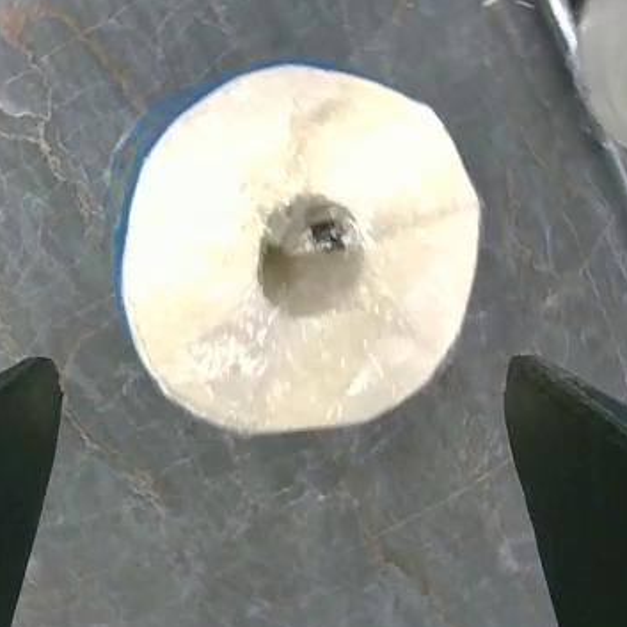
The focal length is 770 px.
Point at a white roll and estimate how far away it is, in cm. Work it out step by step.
Pixel: (301, 206)
Edges: (295, 64), (301, 428)
Size in the image = sqrt((301 - 295)**2 + (428 - 64)**2) = 364 px
Real size ~ 10.5 cm
Distance = focal length * real size / size in the image = 770 * 10.5 / 364 = 22.2 cm
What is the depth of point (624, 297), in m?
0.385
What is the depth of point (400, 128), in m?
0.221
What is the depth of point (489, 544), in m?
0.390
